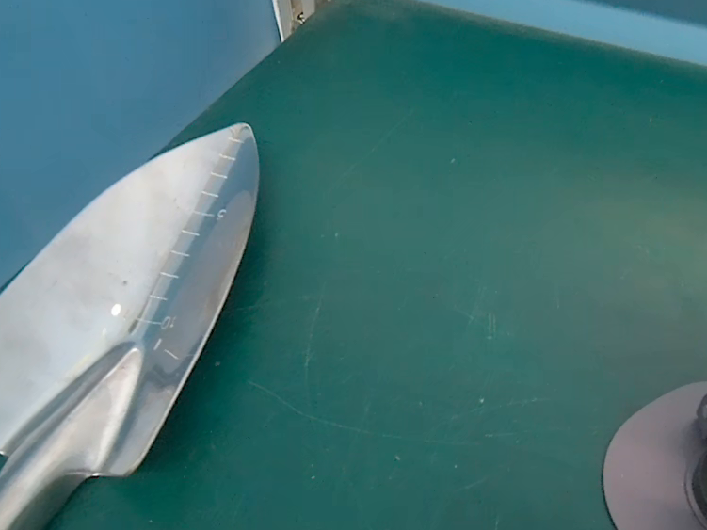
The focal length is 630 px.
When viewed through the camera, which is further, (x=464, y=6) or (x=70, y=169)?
(x=464, y=6)

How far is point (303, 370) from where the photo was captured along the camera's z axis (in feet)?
0.729

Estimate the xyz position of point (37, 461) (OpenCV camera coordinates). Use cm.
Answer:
(-8.5, 5.2, 19.3)

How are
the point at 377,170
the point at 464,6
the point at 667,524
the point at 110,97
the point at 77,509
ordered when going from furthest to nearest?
the point at 464,6 → the point at 110,97 → the point at 377,170 → the point at 77,509 → the point at 667,524

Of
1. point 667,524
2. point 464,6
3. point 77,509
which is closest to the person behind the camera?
point 667,524

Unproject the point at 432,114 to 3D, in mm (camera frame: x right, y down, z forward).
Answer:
(42, -67, 330)

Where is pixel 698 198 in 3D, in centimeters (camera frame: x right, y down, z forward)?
(15.5, -2.9, 26.8)

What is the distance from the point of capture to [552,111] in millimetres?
325

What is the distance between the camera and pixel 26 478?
0.622ft

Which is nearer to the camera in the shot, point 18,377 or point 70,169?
point 18,377

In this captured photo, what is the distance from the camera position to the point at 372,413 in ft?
0.675

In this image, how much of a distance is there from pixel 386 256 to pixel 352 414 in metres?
0.072

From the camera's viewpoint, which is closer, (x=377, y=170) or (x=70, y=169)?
(x=377, y=170)

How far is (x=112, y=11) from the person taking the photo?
1.160 feet

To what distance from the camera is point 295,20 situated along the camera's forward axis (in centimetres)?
45.0

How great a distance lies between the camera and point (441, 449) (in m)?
0.193

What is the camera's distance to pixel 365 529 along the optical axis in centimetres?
17.7

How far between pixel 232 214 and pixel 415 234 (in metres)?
0.069

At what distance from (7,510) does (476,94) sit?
262 mm

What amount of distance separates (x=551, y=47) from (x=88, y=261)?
265 millimetres

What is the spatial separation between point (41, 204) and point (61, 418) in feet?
0.507

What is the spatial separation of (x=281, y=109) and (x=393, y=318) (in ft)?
0.474

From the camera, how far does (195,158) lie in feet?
0.911
